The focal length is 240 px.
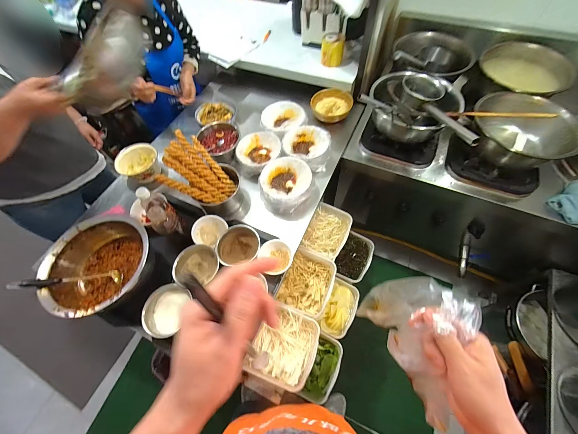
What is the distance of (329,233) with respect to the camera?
90.2 cm

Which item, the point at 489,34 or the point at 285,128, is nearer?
the point at 285,128

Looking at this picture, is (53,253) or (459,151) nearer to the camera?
(53,253)

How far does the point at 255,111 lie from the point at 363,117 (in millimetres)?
496

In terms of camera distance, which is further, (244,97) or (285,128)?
(244,97)

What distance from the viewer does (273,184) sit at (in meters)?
0.904

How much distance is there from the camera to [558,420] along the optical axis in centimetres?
76.6

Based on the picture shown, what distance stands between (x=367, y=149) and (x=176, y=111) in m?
0.941

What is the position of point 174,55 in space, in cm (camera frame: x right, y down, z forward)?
(-49.5, -69.7, 105.4)

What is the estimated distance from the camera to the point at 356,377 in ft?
4.237

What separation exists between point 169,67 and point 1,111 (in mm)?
657

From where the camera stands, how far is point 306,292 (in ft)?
2.669

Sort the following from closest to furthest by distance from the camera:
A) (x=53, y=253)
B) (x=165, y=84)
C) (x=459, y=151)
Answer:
(x=53, y=253) < (x=459, y=151) < (x=165, y=84)

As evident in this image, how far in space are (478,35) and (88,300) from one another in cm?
195.7

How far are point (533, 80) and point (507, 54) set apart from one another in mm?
157

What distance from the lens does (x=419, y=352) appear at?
0.316 m

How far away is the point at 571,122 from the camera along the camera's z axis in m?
0.769

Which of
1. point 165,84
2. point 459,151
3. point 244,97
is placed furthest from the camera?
point 244,97

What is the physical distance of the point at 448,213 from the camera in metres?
1.296

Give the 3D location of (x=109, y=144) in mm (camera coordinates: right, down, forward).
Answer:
(-1248, -502, 1692)

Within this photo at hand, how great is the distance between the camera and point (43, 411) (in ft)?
4.275

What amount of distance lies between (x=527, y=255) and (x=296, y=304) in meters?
1.031

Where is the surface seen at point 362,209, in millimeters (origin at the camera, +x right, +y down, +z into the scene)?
(460, -49, 1530)
